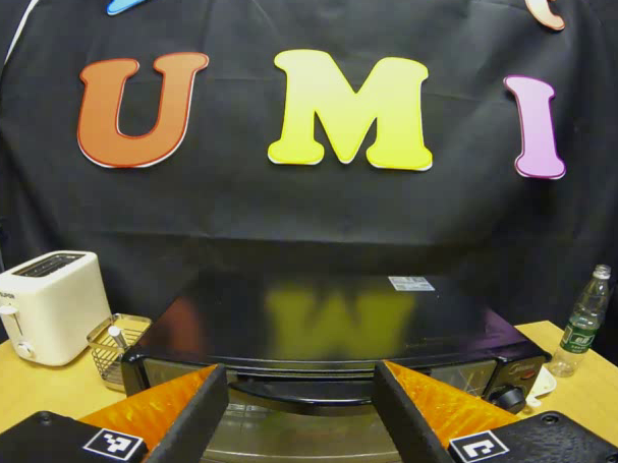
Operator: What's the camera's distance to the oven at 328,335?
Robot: roughly 22.4 cm
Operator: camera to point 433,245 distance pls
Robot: roughly 59.4 cm
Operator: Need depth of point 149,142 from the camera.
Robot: roughly 55.8 cm
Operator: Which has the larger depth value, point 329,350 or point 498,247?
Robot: point 498,247
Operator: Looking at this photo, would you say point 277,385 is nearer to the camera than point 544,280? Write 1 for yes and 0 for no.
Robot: 1
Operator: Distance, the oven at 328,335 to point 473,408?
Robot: roughly 14.2 cm
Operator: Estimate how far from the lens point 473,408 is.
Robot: roughly 9.0 cm
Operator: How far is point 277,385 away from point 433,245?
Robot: roughly 50.1 cm
